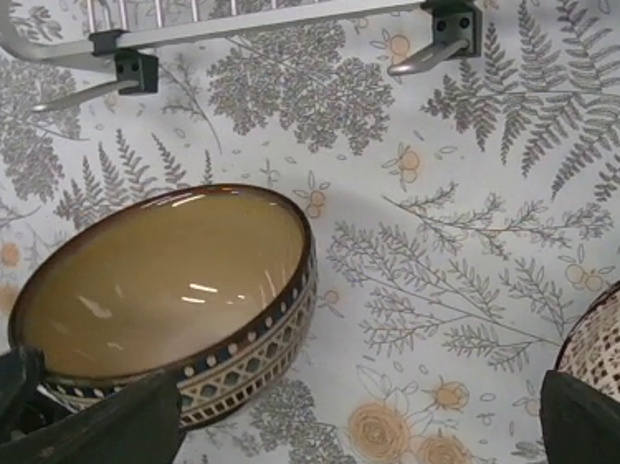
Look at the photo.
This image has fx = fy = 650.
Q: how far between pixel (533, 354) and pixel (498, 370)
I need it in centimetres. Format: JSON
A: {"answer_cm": 2.2}
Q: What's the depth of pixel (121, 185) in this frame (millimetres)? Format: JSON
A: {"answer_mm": 455}
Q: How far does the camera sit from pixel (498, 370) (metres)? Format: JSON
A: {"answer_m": 0.343}
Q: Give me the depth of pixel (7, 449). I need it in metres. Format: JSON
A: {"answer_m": 0.097}
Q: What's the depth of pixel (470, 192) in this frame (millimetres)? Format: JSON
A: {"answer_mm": 340}
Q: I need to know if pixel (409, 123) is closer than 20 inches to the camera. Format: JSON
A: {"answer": true}
